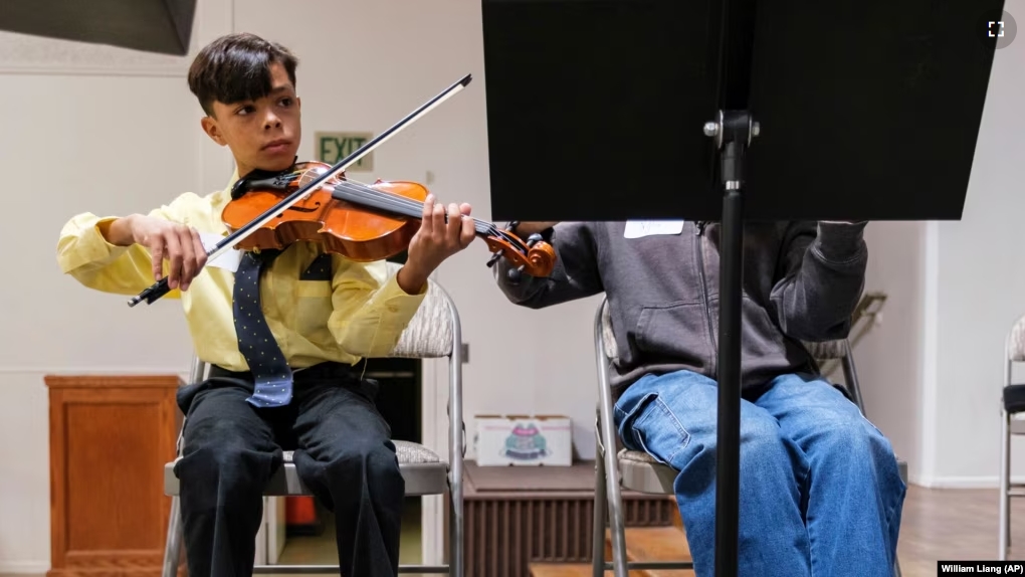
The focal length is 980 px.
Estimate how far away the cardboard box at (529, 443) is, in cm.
364.3
